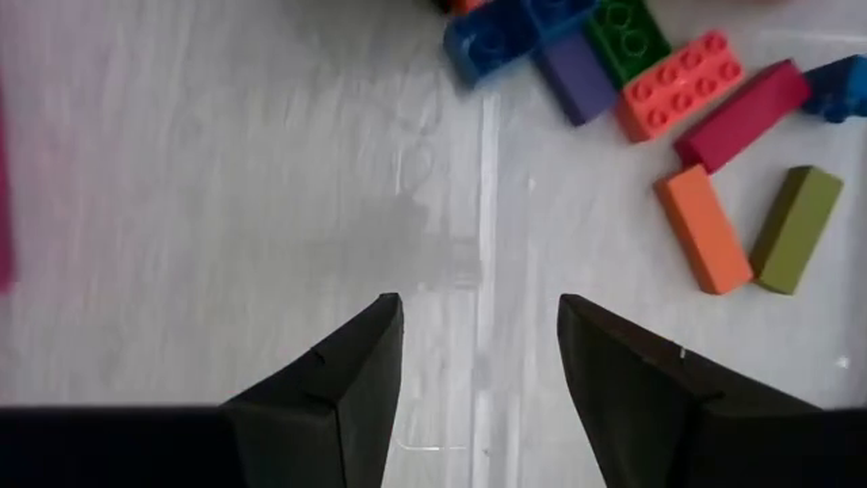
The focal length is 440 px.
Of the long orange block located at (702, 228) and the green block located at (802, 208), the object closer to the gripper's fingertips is the long orange block.
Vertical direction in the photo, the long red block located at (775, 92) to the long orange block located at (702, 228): down.
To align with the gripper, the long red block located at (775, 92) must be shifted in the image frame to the left.
